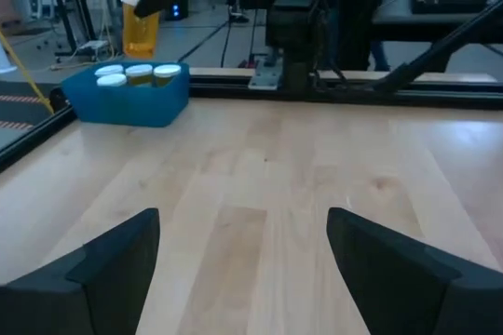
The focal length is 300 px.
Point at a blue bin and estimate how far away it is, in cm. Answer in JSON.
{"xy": [142, 106], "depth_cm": 45.5}
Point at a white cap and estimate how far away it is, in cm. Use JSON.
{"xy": [164, 71], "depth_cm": 49.1}
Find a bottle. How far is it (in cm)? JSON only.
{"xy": [142, 28], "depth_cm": 35.6}
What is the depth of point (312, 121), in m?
0.460
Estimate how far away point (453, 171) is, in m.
0.337
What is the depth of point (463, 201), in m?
0.298
